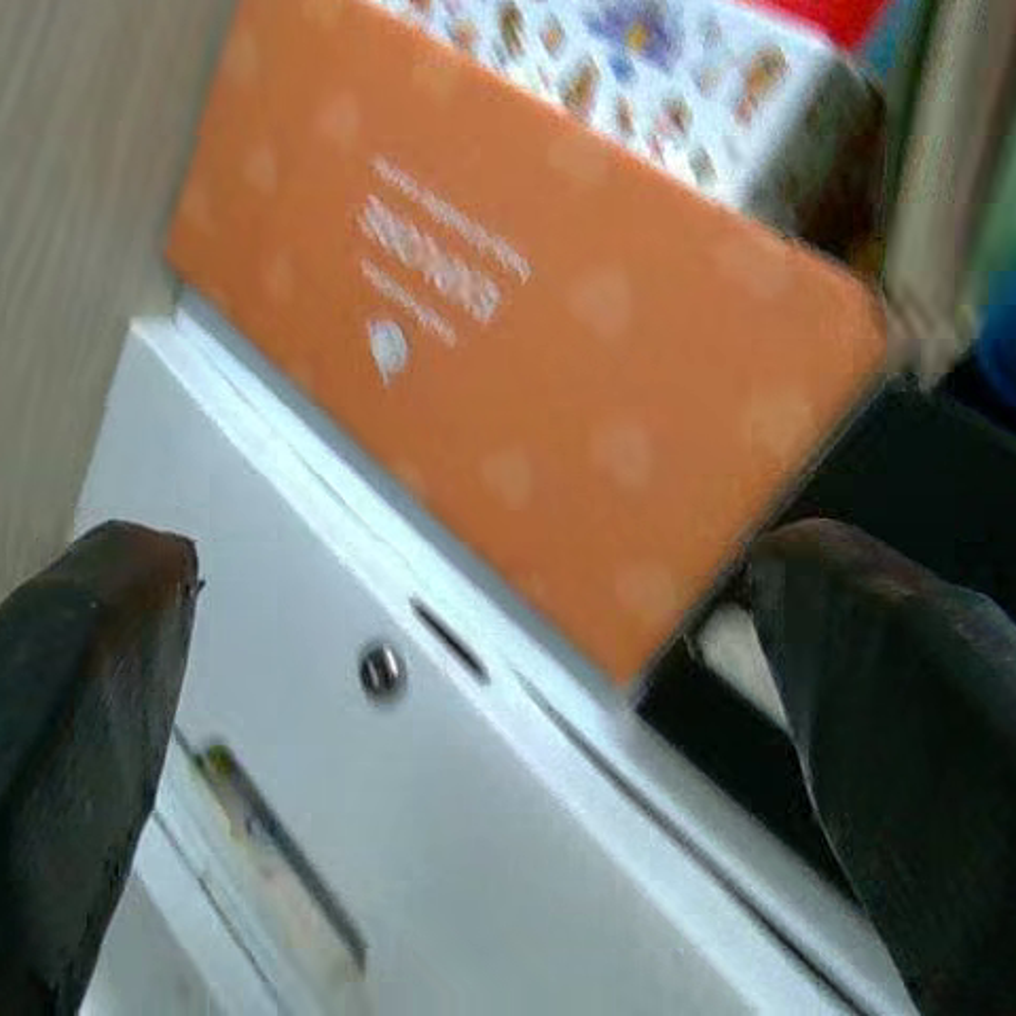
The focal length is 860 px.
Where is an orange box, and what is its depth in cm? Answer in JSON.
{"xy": [561, 403], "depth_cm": 24.9}
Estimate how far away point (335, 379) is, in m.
0.30
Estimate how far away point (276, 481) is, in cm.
31.6
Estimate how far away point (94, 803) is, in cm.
7.0
